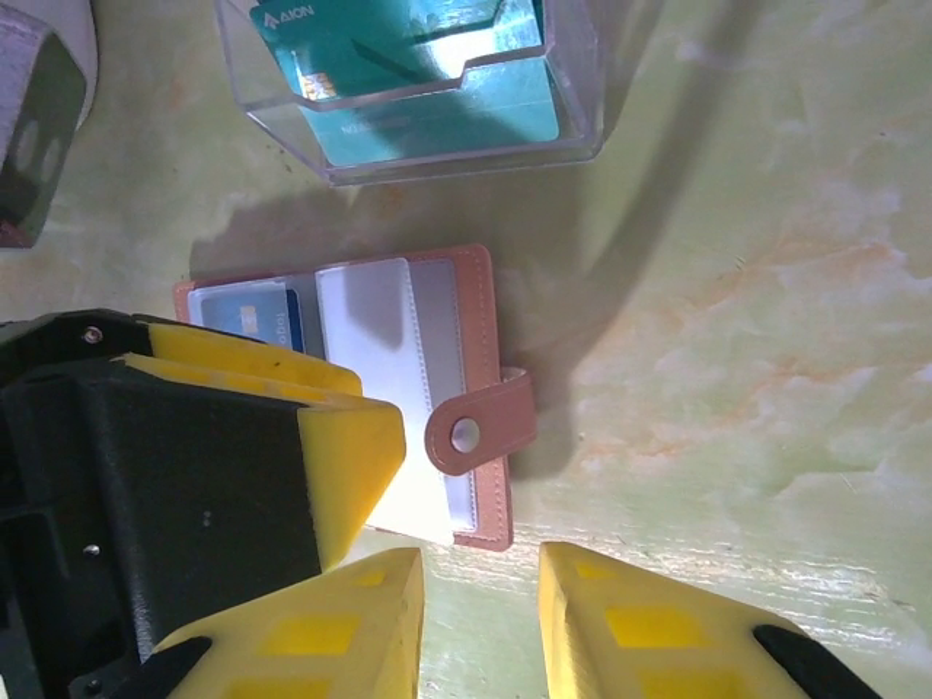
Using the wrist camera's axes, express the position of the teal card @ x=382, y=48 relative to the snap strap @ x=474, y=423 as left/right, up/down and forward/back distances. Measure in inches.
left: 1.1 inches, up: 4.3 inches, forward: 0.3 inches
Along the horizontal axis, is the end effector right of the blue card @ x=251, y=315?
yes
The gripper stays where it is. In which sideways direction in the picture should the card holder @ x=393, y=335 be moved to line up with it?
right
